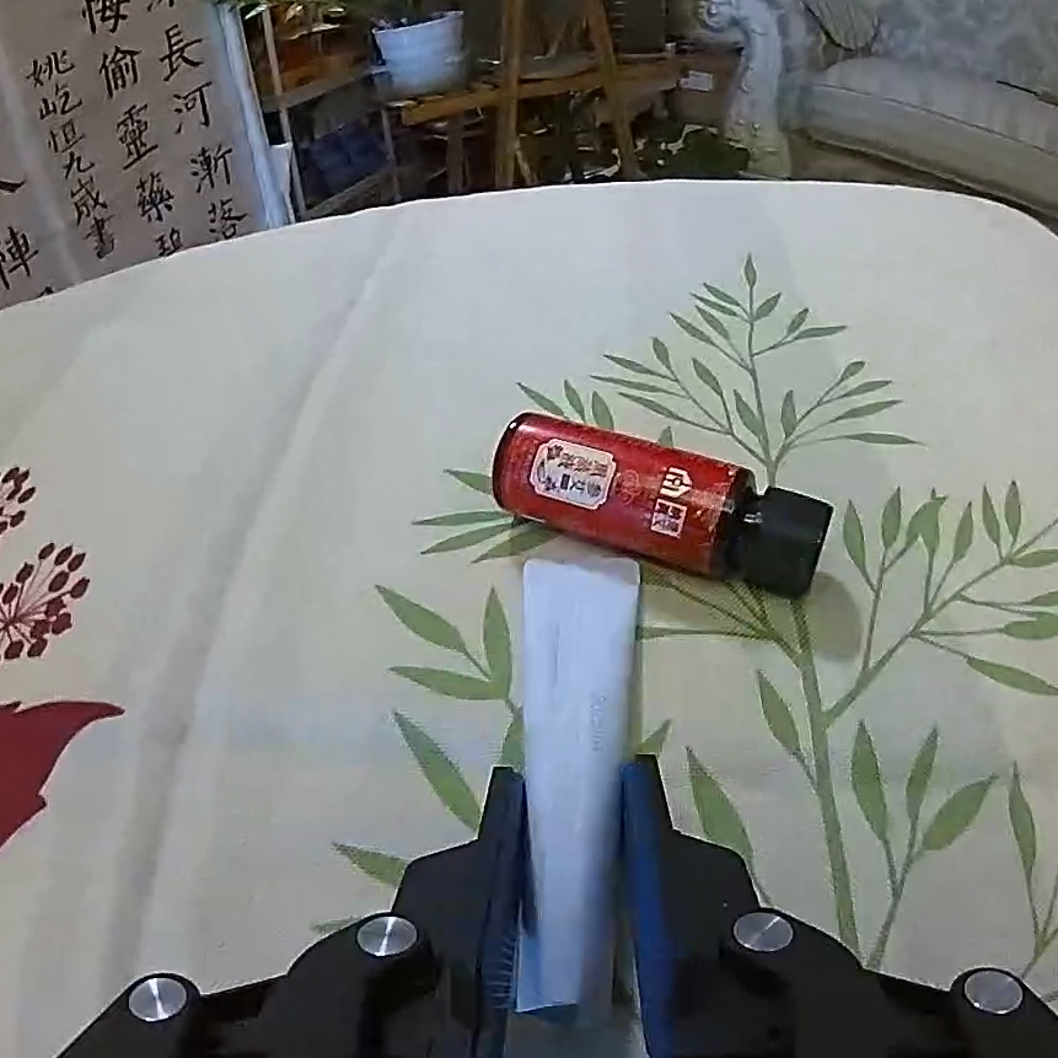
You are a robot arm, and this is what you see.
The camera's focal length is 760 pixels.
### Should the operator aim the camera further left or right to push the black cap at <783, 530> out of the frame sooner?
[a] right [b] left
b

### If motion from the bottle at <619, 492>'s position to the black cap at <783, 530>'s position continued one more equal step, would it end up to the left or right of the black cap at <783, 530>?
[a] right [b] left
a

